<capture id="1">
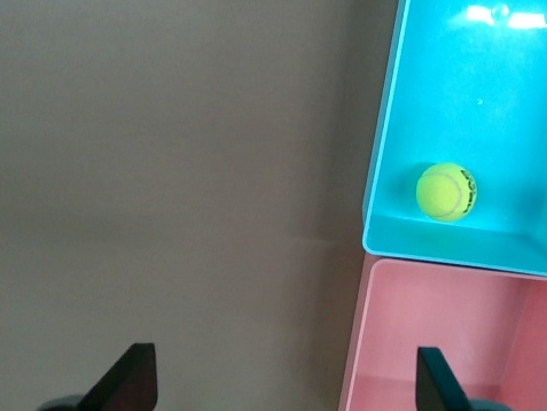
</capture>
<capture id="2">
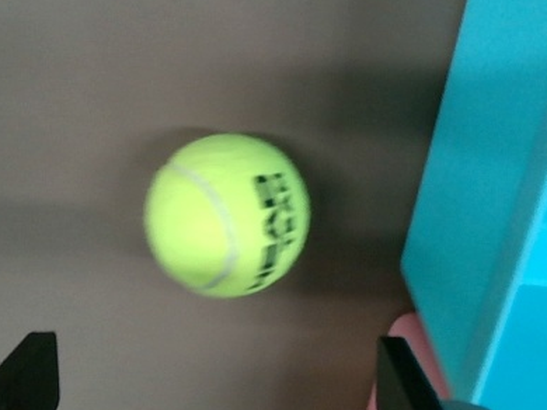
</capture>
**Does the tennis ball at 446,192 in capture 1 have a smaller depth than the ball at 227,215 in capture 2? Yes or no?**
No

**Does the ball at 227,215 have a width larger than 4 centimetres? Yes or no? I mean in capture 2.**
Yes

